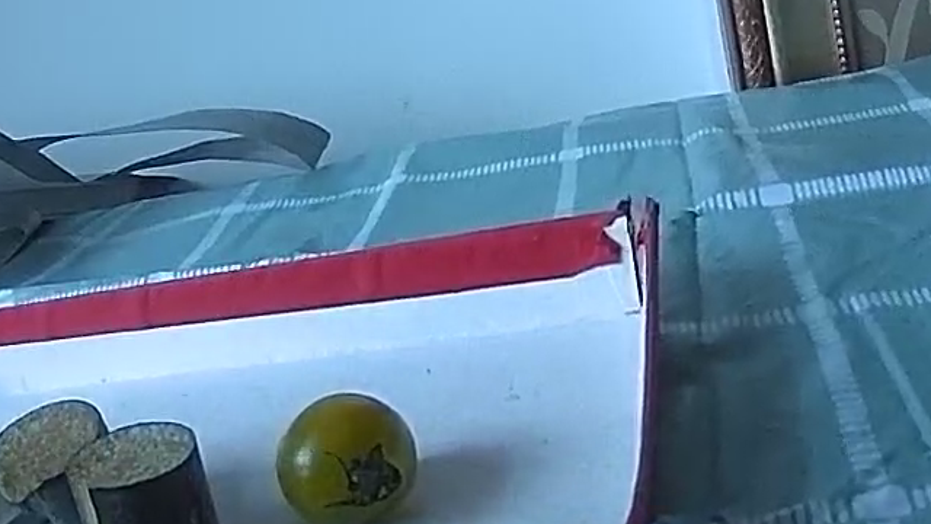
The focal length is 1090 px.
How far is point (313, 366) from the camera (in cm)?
36.4
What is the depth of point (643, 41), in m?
0.724
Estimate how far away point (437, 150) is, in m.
0.594
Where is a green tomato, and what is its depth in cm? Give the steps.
Pixel: (346, 454)
Edges: (277, 459), (416, 459)
Size in pixels = 416 - 277 = 139 px
Physical size ~ 3.4 cm
Depth = focal length * physical size / size in pixels = 1090 * 3.4 / 139 = 26.7 cm
